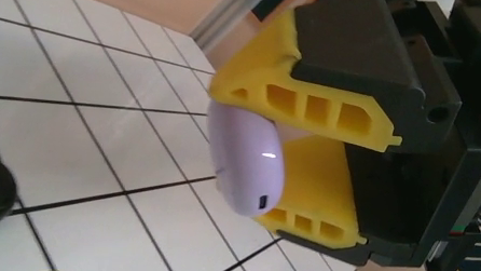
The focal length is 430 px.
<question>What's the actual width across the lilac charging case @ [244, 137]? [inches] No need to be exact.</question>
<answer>1 in</answer>
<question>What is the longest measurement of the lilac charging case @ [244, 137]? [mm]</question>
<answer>39 mm</answer>
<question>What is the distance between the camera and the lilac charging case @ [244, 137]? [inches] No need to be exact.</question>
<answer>6 in</answer>
